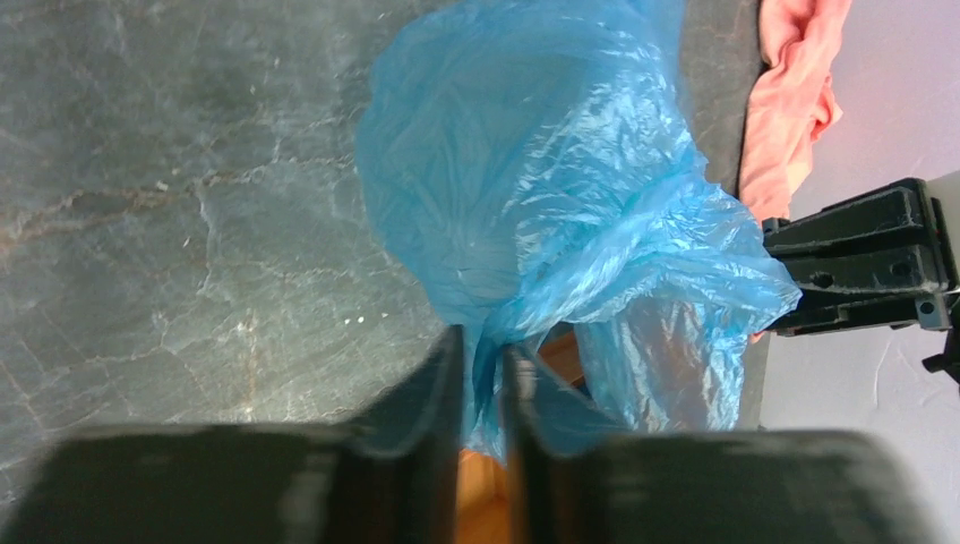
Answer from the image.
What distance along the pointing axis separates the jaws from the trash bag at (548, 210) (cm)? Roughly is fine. That'd be 3 cm.
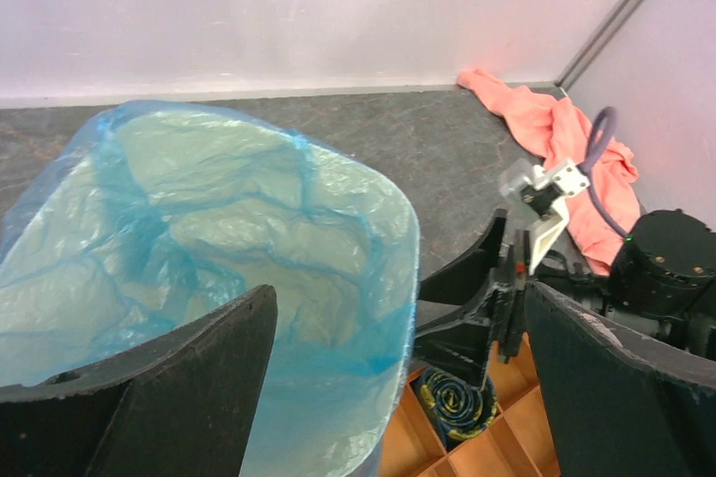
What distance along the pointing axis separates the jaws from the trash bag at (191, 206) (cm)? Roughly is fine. That'd be 11 cm.
